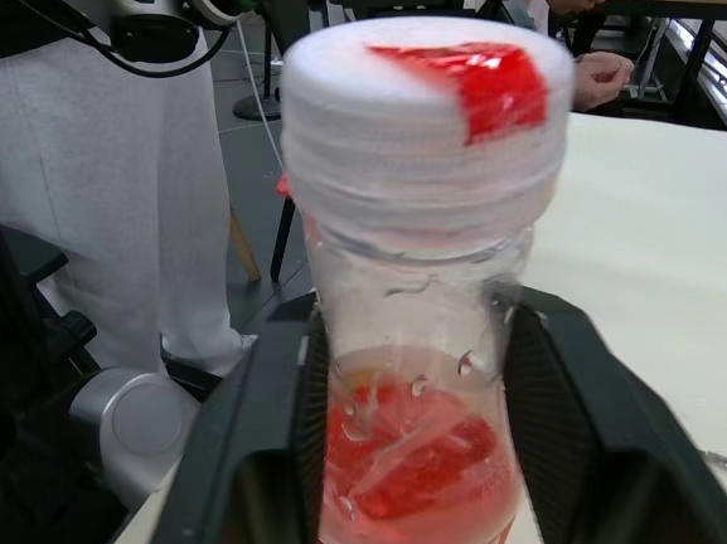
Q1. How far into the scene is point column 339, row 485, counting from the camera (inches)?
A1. approximately 3.8 inches

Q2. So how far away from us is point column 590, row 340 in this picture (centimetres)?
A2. approximately 7.0 centimetres

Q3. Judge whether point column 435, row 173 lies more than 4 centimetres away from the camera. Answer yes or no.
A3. yes

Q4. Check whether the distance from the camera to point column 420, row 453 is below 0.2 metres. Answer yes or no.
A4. yes

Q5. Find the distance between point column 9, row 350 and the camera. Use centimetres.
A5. approximately 50.6 centimetres

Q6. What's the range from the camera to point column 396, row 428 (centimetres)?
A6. approximately 8.9 centimetres

